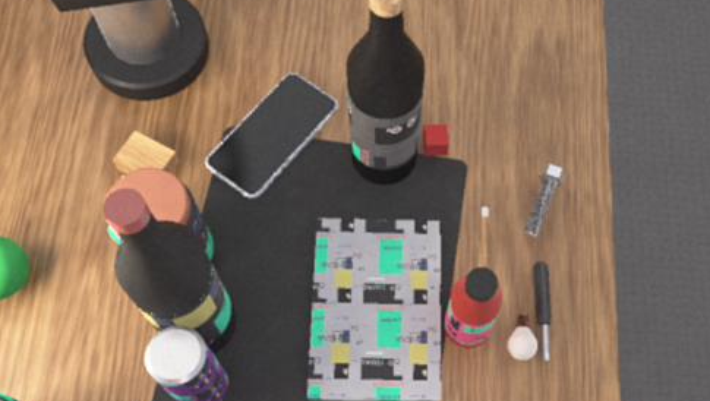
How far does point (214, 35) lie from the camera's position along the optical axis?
3.536ft

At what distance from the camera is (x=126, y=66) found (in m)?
1.020

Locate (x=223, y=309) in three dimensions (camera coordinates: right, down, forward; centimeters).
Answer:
(-12.7, 10.6, 85.4)

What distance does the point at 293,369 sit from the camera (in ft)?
2.968

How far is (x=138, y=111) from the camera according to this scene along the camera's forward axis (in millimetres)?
1036

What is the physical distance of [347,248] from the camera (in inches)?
37.30

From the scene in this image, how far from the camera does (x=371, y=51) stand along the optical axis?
2.595 ft

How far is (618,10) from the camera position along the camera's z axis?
1.923 metres

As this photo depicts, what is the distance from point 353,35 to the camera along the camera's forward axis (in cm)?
107.4

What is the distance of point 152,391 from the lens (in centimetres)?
90.0
